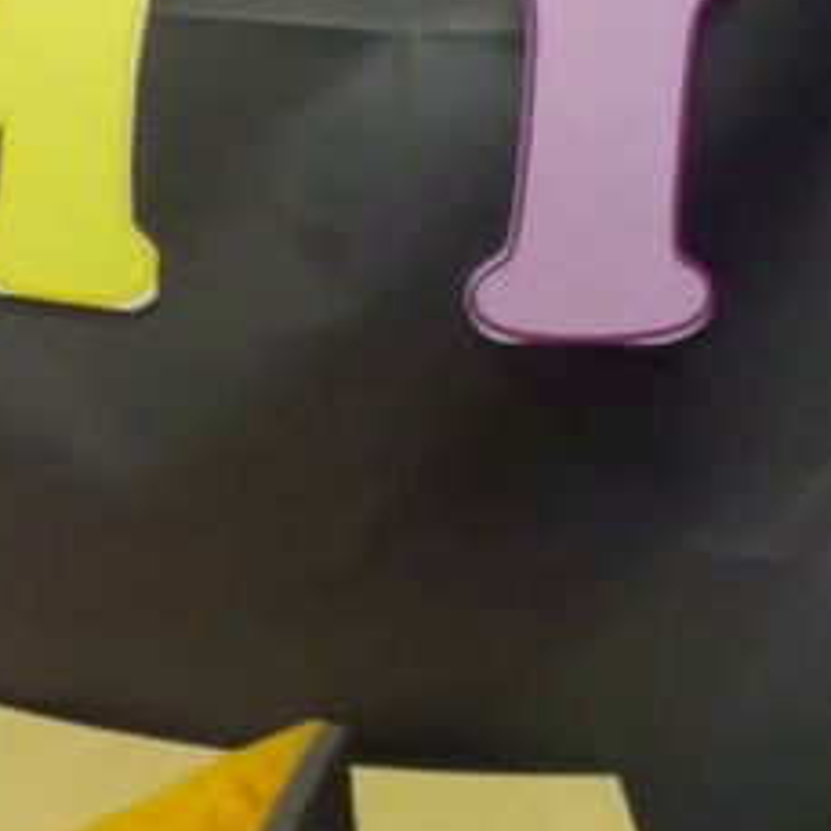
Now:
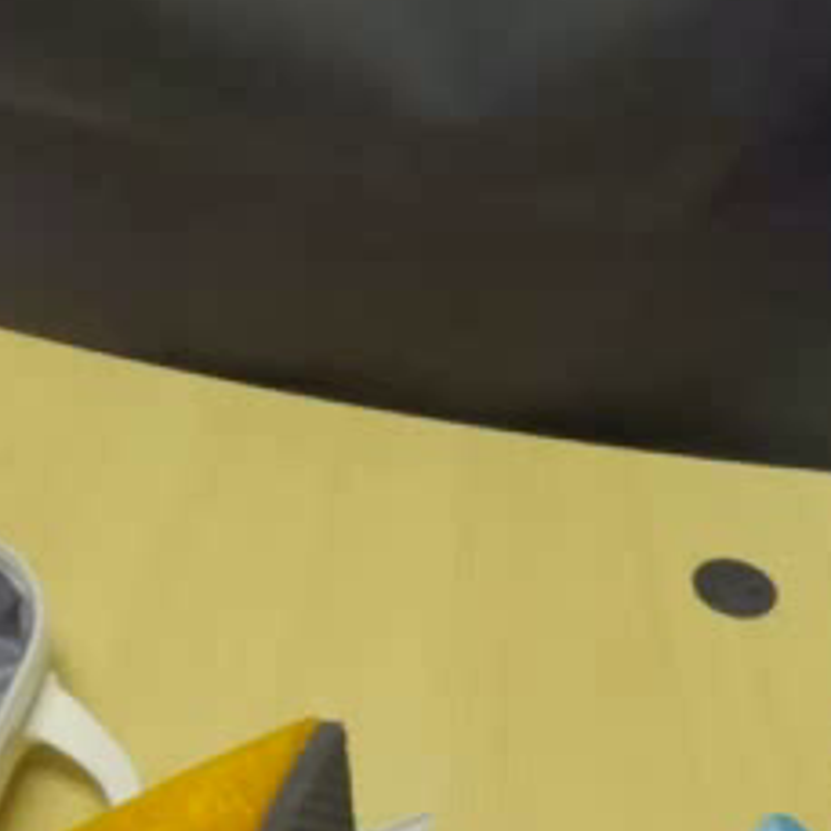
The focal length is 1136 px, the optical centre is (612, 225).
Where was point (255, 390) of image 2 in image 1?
[35, 717]
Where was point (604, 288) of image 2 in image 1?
[310, 618]
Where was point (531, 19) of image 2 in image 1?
[179, 393]
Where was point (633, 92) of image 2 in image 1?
[288, 442]
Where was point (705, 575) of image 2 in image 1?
out of view
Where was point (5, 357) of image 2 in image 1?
out of view
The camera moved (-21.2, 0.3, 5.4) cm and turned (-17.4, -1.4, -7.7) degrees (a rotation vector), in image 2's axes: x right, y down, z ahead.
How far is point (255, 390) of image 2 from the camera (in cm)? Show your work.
Match in image 1: (35, 717)
Lens distortion: too large to triangulate
Depth by eye ≈ 75.6 cm
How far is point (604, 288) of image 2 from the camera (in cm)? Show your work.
Match in image 1: (310, 618)
Lens distortion: too large to triangulate
Depth by eye ≈ 74.4 cm
